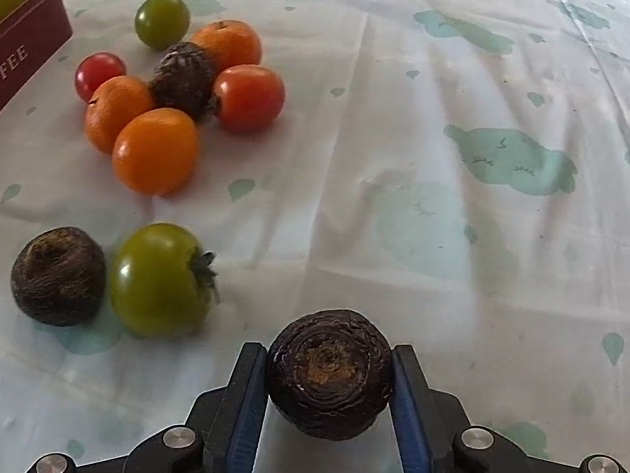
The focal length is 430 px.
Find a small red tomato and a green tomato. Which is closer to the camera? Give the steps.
Small red tomato: pixel (99, 67), depth ≈ 19.7 cm
Green tomato: pixel (162, 279), depth ≈ 12.2 cm
Depths: 12.2 < 19.7
Closer to the camera: green tomato
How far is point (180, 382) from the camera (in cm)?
13.4
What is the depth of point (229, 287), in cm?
15.4
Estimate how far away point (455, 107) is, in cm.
21.4
